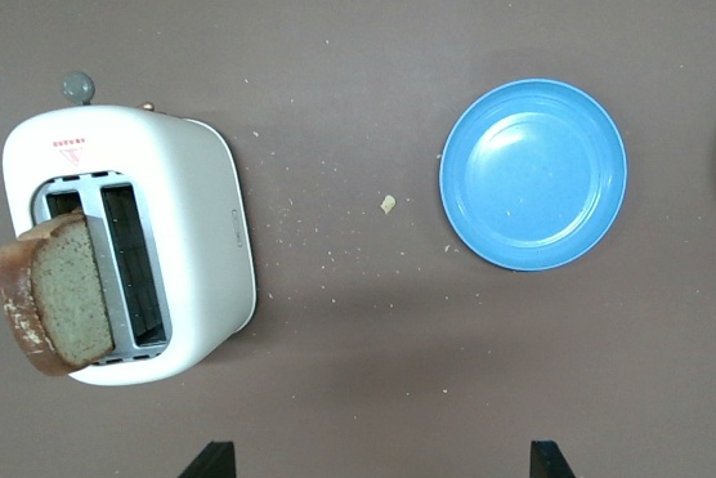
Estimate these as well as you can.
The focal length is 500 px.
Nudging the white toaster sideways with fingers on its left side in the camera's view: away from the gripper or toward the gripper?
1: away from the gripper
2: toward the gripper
2

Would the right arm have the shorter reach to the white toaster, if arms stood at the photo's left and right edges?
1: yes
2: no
2

